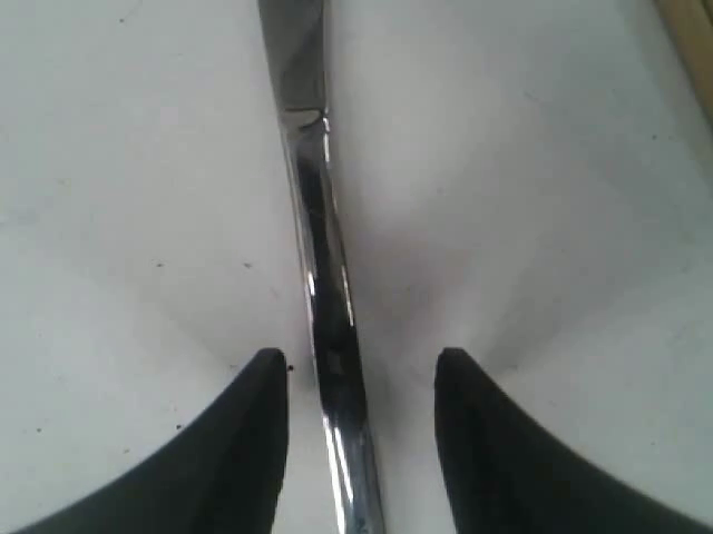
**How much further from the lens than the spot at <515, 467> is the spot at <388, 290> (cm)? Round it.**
Approximately 6 cm

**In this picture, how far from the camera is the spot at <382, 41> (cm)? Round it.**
Approximately 12 cm

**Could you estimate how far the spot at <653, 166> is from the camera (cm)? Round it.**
Approximately 13 cm

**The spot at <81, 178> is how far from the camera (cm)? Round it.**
Approximately 13 cm

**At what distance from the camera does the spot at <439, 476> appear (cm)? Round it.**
Approximately 13 cm

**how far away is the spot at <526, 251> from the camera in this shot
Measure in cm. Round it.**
Approximately 13 cm

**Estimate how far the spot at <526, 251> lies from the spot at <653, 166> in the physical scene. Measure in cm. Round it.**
Approximately 3 cm

